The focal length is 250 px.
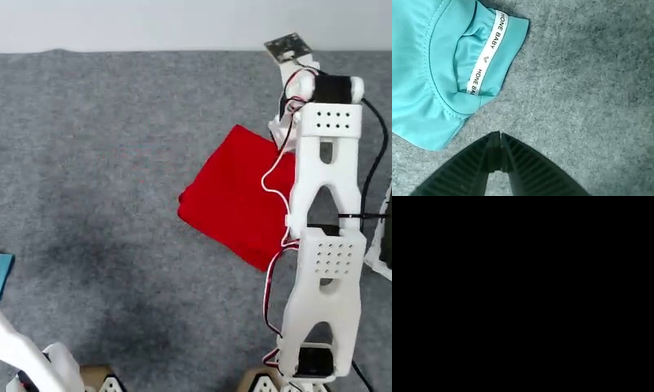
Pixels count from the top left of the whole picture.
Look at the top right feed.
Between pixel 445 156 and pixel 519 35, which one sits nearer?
pixel 519 35

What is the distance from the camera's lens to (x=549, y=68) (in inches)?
8.21

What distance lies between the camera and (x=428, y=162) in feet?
0.77

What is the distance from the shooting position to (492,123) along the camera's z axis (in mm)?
221

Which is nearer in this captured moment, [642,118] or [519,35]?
[519,35]

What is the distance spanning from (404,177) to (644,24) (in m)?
0.25

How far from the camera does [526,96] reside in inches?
8.44

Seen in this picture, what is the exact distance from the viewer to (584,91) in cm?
21.1

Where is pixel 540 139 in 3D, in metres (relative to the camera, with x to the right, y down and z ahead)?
(0.015, 0.036, 0.222)

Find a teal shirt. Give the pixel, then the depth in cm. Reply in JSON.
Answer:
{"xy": [399, 56], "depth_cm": 18.2}

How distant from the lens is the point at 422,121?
196 millimetres

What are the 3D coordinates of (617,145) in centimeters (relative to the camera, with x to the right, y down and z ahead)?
(8.2, 4.1, 22.0)

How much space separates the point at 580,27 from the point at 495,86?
0.272 feet

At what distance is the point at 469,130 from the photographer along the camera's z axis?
0.22 meters

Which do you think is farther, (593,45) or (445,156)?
(445,156)

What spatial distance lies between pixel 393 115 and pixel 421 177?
0.254 feet

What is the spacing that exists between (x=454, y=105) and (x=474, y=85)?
2.3 centimetres

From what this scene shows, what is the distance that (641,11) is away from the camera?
196 millimetres
